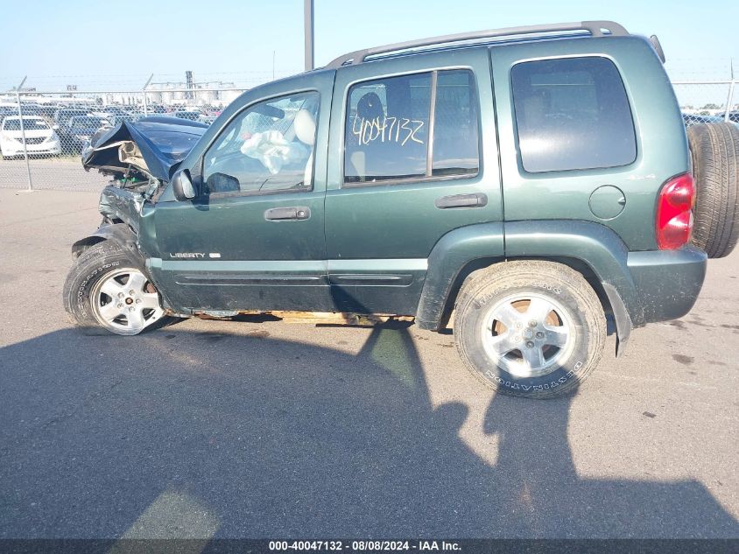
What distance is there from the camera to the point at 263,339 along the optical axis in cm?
428

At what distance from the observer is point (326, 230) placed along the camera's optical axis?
134 inches

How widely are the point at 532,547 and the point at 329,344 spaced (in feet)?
7.52

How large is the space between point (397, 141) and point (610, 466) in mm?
2101

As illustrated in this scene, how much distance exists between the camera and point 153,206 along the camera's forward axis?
385 cm

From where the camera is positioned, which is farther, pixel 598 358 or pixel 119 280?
pixel 119 280

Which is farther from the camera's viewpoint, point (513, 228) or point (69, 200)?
point (69, 200)

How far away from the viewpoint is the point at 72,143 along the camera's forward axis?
1843 centimetres

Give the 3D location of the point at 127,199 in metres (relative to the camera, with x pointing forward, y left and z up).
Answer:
(4.21, 1.87, 0.60)

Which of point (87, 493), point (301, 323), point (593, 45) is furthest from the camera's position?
point (301, 323)

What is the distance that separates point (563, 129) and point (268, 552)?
100 inches

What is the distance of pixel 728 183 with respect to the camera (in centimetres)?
306

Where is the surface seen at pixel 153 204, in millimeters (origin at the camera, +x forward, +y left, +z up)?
(3885, 1541, 519)

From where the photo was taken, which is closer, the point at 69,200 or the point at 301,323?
the point at 301,323

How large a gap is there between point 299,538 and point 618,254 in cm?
217

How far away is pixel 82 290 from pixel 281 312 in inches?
66.3

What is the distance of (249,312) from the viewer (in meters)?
3.94

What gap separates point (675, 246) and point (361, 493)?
6.91 ft

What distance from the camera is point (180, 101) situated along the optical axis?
14285 mm

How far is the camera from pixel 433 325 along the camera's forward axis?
3426 mm

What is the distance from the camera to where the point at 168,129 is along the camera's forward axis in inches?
201

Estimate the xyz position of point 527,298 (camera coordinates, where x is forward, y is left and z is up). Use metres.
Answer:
(3.19, -0.93, -0.13)

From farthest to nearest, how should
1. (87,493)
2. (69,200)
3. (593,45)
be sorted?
(69,200)
(593,45)
(87,493)
